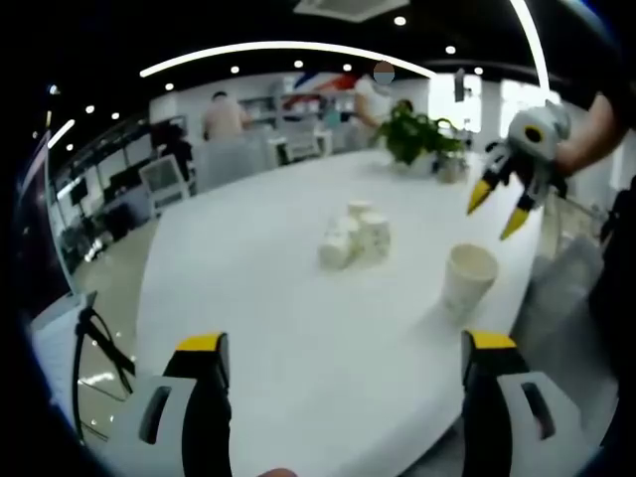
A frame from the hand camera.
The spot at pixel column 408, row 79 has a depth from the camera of 4.35m.
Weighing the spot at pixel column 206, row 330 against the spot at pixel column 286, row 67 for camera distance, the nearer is the spot at pixel column 206, row 330.
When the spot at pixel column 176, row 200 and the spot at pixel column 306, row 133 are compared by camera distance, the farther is the spot at pixel column 306, row 133.
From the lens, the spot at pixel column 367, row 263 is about 0.39m away.
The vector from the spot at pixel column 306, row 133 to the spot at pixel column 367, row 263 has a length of 2.84m.
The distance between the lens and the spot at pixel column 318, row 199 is 0.67m.
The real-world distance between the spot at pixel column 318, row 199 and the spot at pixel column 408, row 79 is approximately 6.11m.
